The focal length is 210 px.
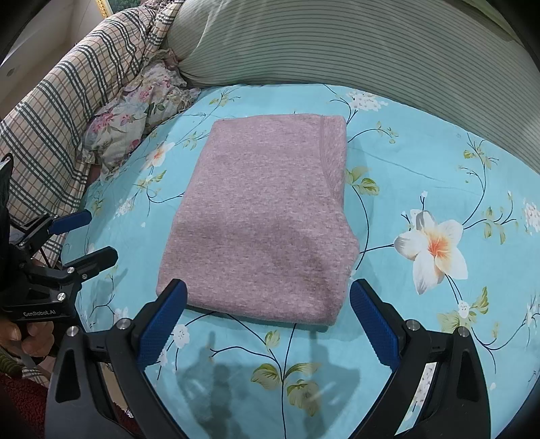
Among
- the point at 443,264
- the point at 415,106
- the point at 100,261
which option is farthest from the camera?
the point at 415,106

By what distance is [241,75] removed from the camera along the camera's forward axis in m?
0.430

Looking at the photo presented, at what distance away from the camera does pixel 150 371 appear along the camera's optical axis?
18.4 centimetres

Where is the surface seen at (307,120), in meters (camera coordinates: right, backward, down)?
(0.058, -0.275, -0.150)

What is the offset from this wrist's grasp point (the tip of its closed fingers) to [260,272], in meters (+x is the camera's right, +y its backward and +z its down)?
(-0.009, -0.070, 0.013)

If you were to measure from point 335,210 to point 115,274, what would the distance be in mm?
354

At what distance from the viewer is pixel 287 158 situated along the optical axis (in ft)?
0.799

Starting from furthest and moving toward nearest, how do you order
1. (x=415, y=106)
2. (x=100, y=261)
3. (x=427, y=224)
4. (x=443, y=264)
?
(x=415, y=106) → (x=427, y=224) → (x=443, y=264) → (x=100, y=261)

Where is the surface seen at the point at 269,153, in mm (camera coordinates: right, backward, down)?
(2, -256, -88)

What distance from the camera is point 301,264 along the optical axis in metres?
0.186

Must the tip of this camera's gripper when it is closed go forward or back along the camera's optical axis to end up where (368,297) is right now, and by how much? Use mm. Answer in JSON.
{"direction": "back", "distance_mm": 37}

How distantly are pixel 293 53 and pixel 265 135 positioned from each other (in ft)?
0.776

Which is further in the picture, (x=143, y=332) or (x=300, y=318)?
(x=300, y=318)

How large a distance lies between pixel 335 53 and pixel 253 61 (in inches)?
7.82

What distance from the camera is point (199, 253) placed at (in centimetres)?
22.4

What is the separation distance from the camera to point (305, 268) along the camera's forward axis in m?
0.183

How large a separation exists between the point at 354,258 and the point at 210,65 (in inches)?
23.21

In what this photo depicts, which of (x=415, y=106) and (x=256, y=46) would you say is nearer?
(x=415, y=106)

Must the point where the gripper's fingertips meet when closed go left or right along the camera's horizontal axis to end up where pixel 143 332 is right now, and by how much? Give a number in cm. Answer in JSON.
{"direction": "left", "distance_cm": 5.1}

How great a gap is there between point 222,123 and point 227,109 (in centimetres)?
11.8

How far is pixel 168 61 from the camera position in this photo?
463 mm

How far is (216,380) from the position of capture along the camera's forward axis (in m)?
0.173

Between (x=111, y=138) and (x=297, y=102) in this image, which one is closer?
(x=297, y=102)

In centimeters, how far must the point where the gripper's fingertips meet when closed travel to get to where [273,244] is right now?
7.4

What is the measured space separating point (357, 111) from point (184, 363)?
464 mm

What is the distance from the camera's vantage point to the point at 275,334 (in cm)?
19.1

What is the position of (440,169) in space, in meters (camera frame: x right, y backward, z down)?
(0.259, -0.222, -0.079)
